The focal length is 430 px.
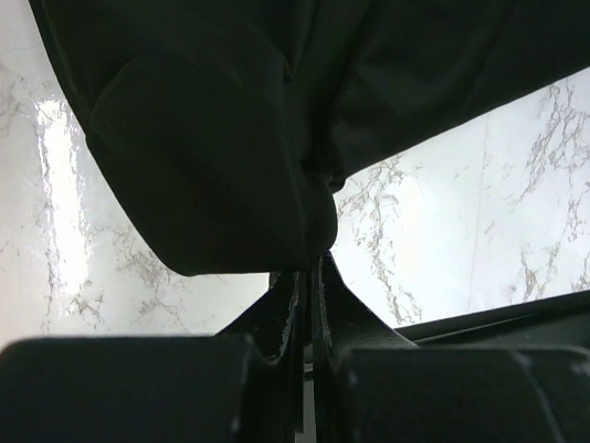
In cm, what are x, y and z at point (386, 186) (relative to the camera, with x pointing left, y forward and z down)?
(-6.8, 32.1, -2.7)

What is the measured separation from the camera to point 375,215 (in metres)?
0.324

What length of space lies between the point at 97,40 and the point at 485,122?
11.00 inches

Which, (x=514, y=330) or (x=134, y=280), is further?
(x=514, y=330)

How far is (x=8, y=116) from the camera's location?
0.764ft

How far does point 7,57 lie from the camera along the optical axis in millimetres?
226

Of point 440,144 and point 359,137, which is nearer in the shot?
point 359,137

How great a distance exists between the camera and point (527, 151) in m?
0.360

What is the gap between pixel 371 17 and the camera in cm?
27.3

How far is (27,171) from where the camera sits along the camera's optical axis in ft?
0.795

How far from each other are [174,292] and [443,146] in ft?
0.735

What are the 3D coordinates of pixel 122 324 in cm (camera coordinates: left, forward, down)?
(10.9, 28.0, 6.5)

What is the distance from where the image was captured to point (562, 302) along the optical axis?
42.2 cm

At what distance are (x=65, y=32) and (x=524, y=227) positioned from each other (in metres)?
0.374

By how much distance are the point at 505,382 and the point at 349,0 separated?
0.279m

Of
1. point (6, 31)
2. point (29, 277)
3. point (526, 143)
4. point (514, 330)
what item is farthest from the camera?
point (514, 330)

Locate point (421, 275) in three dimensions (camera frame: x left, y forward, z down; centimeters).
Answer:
(-10.4, 35.2, 4.4)

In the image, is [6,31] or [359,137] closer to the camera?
[6,31]

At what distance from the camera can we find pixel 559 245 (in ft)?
1.315

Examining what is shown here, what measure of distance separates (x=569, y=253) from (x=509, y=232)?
0.087m

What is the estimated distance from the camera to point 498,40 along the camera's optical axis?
0.959ft

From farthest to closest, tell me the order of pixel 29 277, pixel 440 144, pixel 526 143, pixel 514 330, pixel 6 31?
1. pixel 514 330
2. pixel 526 143
3. pixel 440 144
4. pixel 29 277
5. pixel 6 31

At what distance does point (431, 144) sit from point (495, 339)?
0.201 metres
